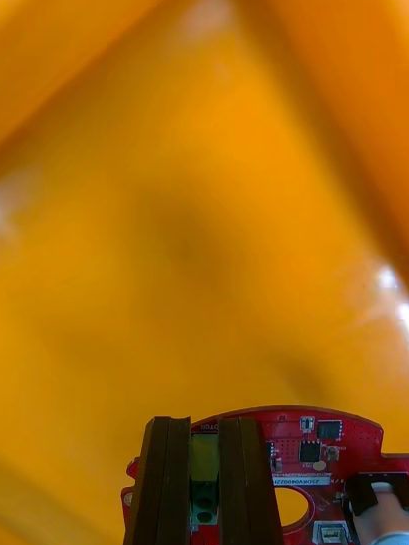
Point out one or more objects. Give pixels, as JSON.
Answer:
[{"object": "round red circuit board", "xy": [310, 475]}]

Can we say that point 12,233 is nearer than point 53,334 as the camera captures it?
Yes

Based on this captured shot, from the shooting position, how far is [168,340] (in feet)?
0.59

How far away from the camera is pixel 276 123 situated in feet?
0.45

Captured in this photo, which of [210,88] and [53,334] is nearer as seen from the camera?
[210,88]

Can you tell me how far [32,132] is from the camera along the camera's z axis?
0.14m

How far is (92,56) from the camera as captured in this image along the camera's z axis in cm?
12.7

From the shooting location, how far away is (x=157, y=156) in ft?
0.47

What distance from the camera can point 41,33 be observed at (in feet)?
0.41

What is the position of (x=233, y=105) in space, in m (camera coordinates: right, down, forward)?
(0.010, -0.059, 0.135)

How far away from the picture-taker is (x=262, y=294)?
17.0cm

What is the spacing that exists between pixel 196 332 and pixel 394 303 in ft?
0.29

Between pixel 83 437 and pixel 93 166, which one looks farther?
pixel 83 437

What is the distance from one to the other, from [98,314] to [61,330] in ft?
0.06

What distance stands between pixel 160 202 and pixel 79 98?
4.6 centimetres

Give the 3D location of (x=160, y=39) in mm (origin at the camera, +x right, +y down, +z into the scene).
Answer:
(-15, -78, 125)

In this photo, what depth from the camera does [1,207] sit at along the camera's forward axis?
0.497 ft

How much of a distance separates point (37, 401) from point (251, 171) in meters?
0.15
